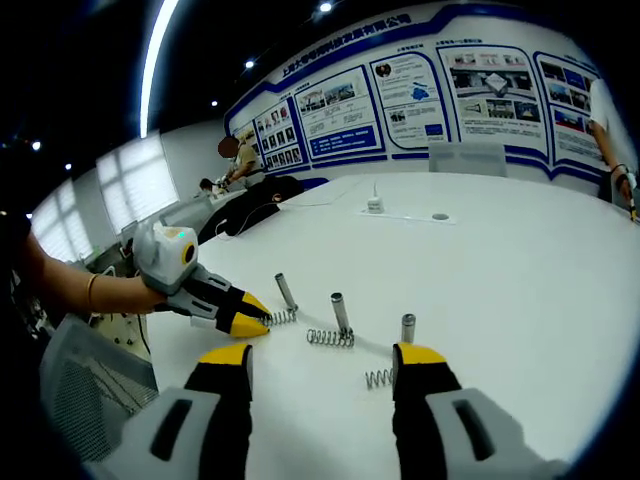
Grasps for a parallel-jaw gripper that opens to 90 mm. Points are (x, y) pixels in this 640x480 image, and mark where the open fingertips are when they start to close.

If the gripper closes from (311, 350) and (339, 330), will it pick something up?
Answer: No

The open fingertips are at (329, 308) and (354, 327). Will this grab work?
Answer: Yes

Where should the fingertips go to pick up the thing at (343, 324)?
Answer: [[332, 329], [356, 311]]

